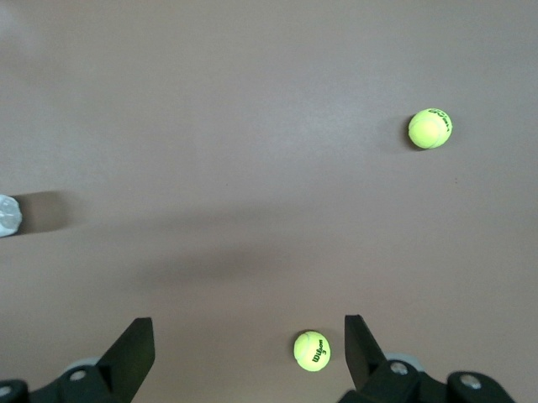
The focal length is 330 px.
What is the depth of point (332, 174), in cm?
59.7
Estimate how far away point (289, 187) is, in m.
0.60
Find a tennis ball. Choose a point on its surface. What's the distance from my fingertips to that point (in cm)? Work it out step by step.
Where the fingertips would meet: pixel (249, 321), depth ≈ 16.4 cm
Tennis ball: pixel (430, 126), depth ≈ 52.5 cm
Ahead = object depth - fingertip depth = 52.5 - 16.4 = 36.1 cm
Right of the fingertips ≈ 27.0 cm
Down from the fingertips ≈ -18.4 cm
Straight-line distance = √(ahead² + right² + down²) = √(36.1² + 27.0² + (-18.4)²) = 48.7 cm
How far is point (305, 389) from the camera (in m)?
0.66
